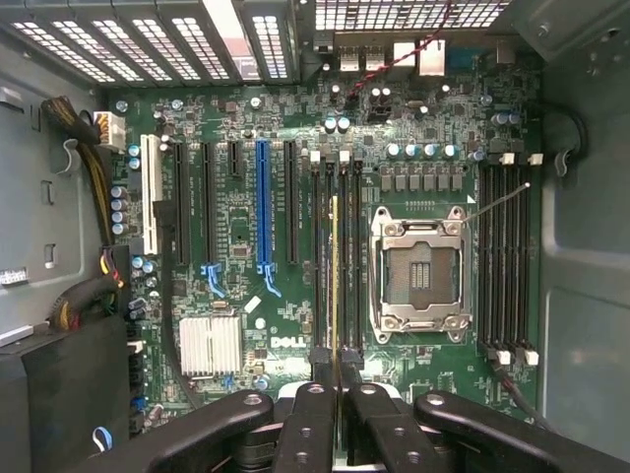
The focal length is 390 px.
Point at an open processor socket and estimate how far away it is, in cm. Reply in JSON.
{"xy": [419, 272], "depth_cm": 29.0}
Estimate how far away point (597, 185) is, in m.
0.239
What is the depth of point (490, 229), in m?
0.289
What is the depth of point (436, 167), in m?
0.287
